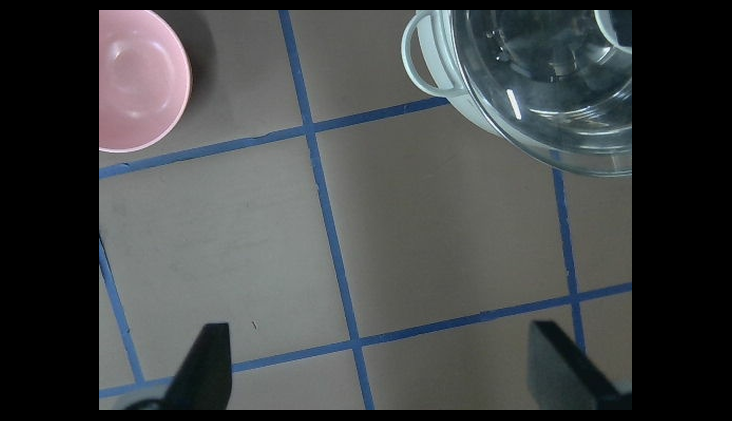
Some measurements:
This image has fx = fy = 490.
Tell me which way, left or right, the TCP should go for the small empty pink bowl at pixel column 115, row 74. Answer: left
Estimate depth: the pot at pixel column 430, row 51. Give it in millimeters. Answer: 407
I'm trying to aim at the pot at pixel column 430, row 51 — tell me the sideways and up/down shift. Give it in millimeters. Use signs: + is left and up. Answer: (-65, 120)
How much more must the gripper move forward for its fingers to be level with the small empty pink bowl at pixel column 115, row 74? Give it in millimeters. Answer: 326
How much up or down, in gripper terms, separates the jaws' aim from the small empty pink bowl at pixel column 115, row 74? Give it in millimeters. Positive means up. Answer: 106
